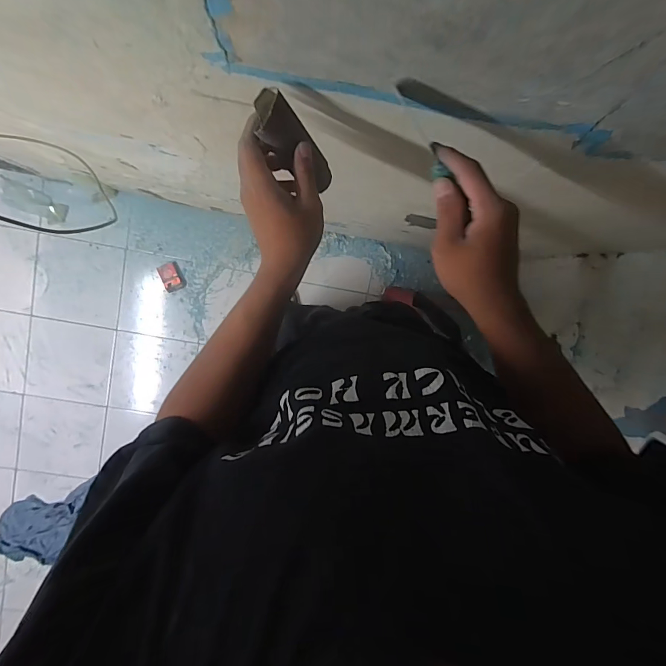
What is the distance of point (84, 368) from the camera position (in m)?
1.46

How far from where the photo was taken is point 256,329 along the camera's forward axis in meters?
0.41

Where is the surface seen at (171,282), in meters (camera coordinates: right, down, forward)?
(-0.600, -0.187, 1.455)

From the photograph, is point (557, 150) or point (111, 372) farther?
point (111, 372)

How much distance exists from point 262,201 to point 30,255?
147.6 centimetres

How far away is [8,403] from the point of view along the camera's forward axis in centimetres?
144.9

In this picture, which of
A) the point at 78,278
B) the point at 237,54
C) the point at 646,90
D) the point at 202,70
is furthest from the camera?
the point at 78,278

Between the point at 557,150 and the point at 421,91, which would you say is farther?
the point at 557,150

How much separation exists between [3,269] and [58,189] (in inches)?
13.79

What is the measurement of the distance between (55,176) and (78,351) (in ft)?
2.03

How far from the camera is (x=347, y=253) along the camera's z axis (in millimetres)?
1503

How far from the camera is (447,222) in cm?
35.2

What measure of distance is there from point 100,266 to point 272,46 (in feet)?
4.51

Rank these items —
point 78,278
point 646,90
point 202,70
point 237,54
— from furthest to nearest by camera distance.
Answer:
point 78,278 → point 202,70 → point 237,54 → point 646,90

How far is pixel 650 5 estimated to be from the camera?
216mm

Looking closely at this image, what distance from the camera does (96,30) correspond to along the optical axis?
34.5 cm

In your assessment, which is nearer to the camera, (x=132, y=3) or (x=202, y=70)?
(x=132, y=3)

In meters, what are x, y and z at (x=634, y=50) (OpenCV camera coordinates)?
(0.195, -0.182, 0.254)

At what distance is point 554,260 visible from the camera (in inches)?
43.20

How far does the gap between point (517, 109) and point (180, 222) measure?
1316mm

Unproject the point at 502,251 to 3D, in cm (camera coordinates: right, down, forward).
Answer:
(14.8, -7.1, 34.2)

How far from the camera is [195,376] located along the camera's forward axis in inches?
16.20

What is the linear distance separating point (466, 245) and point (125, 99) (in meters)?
0.45
